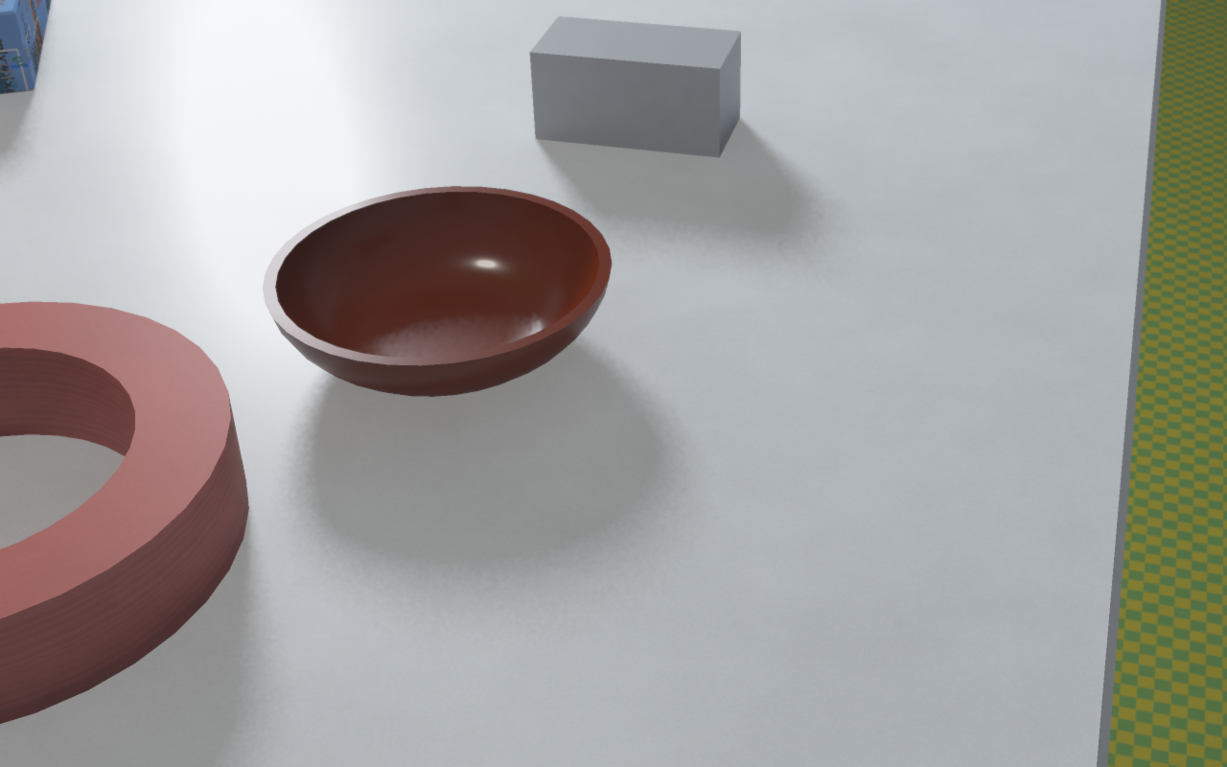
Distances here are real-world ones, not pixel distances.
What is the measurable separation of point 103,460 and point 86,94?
8.08 inches

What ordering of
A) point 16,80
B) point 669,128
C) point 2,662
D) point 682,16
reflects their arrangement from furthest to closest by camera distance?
point 682,16 > point 16,80 > point 669,128 > point 2,662

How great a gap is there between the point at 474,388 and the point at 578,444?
1.05 inches

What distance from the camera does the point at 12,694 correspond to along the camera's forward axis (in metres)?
0.30

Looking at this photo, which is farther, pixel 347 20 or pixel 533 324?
pixel 347 20

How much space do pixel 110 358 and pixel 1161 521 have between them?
5.032ft

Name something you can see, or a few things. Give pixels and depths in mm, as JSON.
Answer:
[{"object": "block", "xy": [636, 85], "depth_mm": 478}]

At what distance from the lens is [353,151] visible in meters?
0.49

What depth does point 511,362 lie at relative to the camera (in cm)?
36.6

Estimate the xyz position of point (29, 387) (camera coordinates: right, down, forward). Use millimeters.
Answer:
(-132, 1, 373)

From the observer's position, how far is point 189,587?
0.33 m

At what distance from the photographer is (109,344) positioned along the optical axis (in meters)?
0.37

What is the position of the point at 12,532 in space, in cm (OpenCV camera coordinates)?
(-12.8, 3.2, 35.2)

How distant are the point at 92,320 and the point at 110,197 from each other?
0.11 m

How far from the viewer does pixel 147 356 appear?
362mm

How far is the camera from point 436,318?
40.9 cm

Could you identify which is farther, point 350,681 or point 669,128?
point 669,128

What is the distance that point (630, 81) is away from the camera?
0.48m
